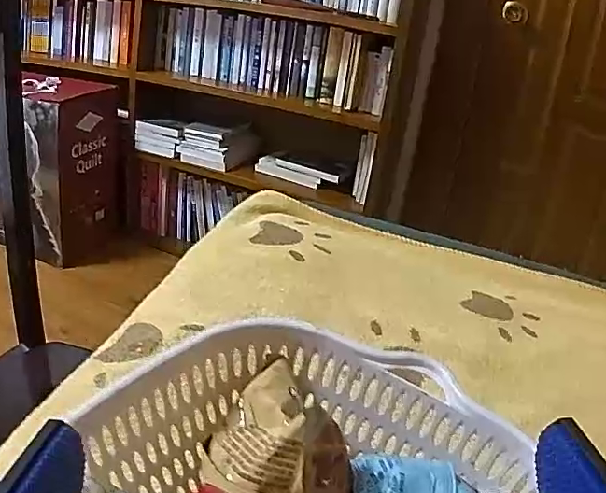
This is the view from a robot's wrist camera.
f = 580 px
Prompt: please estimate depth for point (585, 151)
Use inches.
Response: 59.7

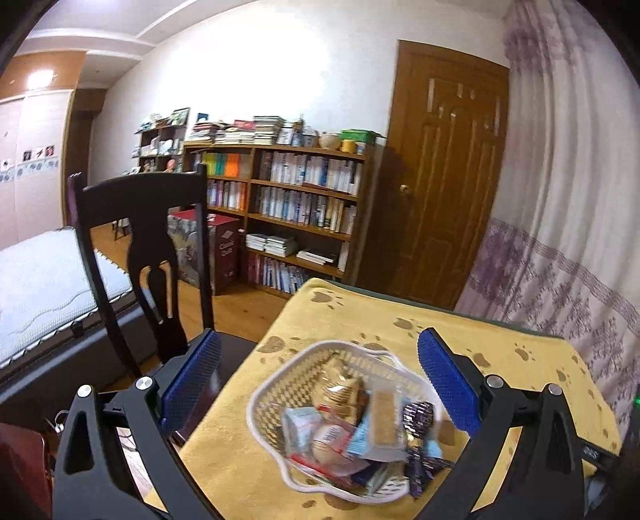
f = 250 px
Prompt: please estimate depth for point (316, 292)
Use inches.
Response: 19.3

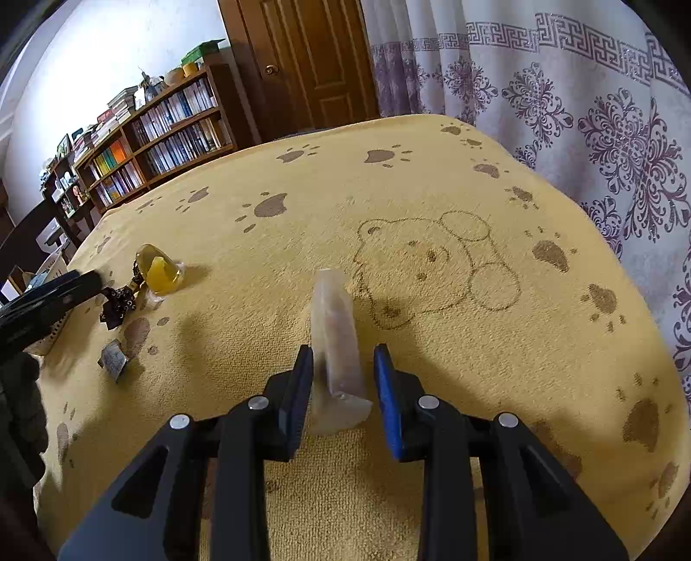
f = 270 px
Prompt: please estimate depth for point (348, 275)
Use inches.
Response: 6.7

